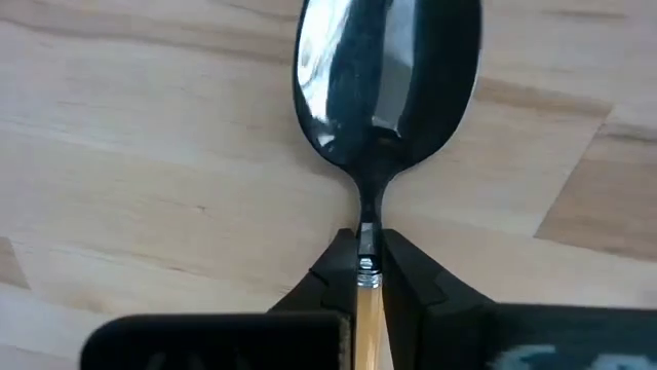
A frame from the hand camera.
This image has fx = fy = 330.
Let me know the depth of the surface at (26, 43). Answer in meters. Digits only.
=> 0.089
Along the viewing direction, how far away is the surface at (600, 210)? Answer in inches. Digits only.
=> 3.8
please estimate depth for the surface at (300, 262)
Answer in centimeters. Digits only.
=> 11.8
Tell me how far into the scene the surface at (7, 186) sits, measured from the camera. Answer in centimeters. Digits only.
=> 11.4
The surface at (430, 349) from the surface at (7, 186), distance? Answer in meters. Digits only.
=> 0.144
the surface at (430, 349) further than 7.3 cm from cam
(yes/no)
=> no
